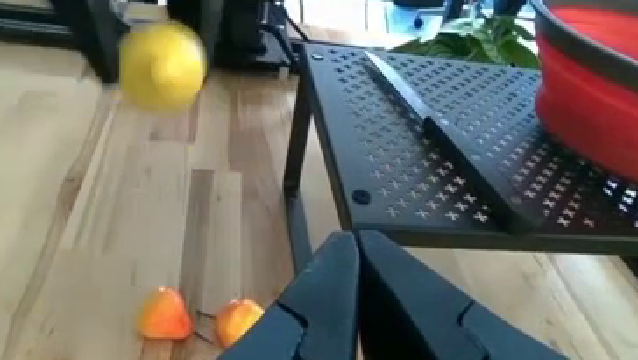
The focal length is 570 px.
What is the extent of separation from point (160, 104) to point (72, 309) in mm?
176

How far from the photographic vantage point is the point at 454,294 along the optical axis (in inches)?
3.08

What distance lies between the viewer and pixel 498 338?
0.066m

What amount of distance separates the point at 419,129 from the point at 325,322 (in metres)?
0.303

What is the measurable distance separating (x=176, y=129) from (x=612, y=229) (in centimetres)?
40.1

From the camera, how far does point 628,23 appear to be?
1.400ft

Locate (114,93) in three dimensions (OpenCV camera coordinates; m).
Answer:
(-0.216, -0.091, 0.594)

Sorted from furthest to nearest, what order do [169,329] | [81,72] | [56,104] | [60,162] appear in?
[81,72]
[56,104]
[60,162]
[169,329]

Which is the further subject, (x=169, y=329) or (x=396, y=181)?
(x=169, y=329)

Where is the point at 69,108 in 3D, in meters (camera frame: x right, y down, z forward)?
(-0.249, -0.072, 0.559)

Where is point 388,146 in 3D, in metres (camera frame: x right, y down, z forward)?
(0.041, -0.020, 0.337)

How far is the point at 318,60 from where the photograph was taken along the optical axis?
424mm

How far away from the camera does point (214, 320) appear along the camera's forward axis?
0.381 meters

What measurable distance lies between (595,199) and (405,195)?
114 mm

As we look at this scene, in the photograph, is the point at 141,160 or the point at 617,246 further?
the point at 141,160

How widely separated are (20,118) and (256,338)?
0.542 m

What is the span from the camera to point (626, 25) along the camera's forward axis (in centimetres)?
42.7

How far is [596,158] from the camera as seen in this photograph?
343 millimetres

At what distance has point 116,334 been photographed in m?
0.357

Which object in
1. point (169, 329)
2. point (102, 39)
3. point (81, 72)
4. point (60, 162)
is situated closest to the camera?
point (102, 39)

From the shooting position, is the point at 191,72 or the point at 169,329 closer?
the point at 191,72

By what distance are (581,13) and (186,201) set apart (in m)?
0.341

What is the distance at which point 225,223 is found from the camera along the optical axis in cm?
46.1
